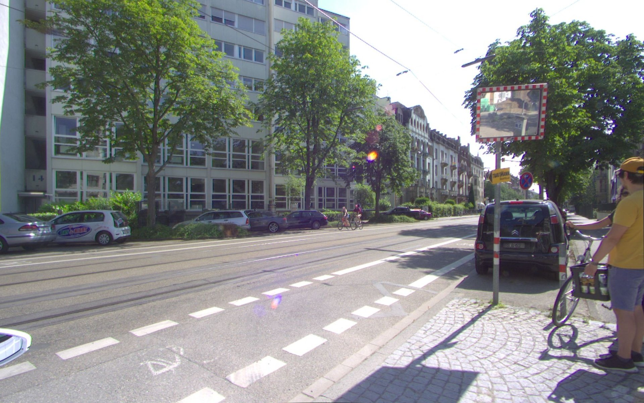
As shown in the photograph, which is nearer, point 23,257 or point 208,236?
point 23,257

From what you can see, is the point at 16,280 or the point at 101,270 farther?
the point at 101,270

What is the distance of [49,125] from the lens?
23.2m

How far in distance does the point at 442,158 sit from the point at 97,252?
7575 cm

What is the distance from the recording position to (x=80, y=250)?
11817 millimetres

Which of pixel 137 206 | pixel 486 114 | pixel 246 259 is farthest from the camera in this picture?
pixel 137 206

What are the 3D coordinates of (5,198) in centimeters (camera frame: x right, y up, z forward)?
(-1920, 55, 1998)

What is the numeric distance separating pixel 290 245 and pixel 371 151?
923 inches

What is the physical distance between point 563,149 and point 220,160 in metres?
29.8

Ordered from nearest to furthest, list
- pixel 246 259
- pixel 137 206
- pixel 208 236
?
pixel 246 259 < pixel 208 236 < pixel 137 206

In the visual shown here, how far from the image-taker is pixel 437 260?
957 cm

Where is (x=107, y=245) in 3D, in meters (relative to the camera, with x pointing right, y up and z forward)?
(-8.62, -1.47, 13.21)

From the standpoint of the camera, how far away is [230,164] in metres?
30.8

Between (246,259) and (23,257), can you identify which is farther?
(23,257)

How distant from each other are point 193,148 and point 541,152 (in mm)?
30389

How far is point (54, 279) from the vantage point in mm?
6562

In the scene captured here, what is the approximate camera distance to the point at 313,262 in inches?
350

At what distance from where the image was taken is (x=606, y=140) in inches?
825

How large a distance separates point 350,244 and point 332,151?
17543 millimetres

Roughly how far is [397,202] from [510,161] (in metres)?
24.8

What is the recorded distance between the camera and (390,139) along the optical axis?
34757 millimetres

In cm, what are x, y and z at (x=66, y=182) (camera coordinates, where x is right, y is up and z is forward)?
(-2044, 194, 2629)

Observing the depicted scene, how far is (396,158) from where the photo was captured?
1376 inches
